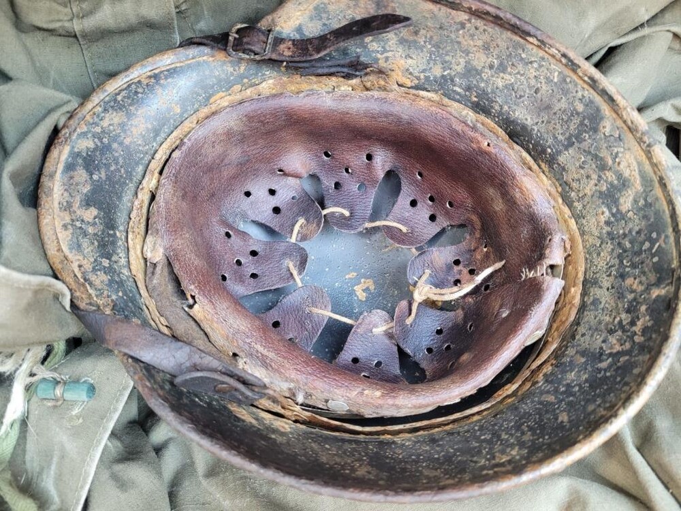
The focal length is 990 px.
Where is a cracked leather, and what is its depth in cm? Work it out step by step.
Position in the image: (349, 180)
Edges: (159, 197), (560, 282)
Apparent size = √((560 − 159)² + (282 − 197)²) = 410 px
Physical size ≈ 21.4 cm
Distance from the camera = focal length × physical size / apparent size = 990 × 21.4 / 410 = 51.7 cm
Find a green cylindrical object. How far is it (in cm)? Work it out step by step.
Position in the image: (67, 392)
Edges: (35, 388), (94, 392)
Apparent size = √((94 − 35)² + (392 − 388)²) = 59 px
Physical size ≈ 3.1 cm
Distance from the camera = focal length × physical size / apparent size = 990 × 3.1 / 59 = 52.0 cm
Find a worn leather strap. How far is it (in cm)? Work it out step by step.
Position in the image: (296, 48)
Edges: (180, 44), (410, 22)
Apparent size = √((410 − 180)² + (44 − 22)²) = 231 px
Physical size ≈ 11.6 cm
Distance from the camera = focal length × physical size / apparent size = 990 × 11.6 / 231 = 49.7 cm
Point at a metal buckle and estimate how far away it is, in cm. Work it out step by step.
Position in the image: (245, 55)
Edges: (227, 40), (270, 50)
Apparent size = √((270 − 227)² + (50 − 40)²) = 44 px
Physical size ≈ 2.2 cm
Distance from the camera = focal length × physical size / apparent size = 990 × 2.2 / 44 = 49.5 cm
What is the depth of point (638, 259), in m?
0.471
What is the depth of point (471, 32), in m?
0.502
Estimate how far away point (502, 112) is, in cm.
50.4
